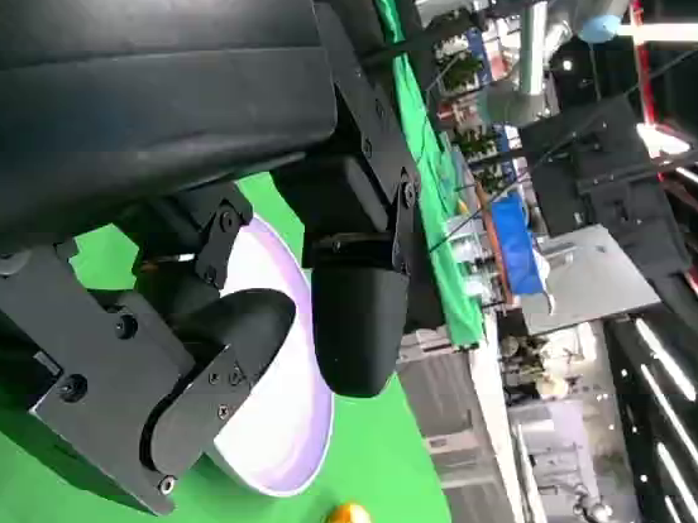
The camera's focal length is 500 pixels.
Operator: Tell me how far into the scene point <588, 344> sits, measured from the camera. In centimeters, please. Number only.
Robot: 504.4
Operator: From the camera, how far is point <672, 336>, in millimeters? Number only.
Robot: 4651
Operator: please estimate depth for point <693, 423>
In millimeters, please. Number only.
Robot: 4530
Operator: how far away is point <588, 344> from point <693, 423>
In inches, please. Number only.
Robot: 44.2
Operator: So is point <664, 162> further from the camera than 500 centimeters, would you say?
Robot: No
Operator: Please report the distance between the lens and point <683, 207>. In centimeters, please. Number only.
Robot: 536.6
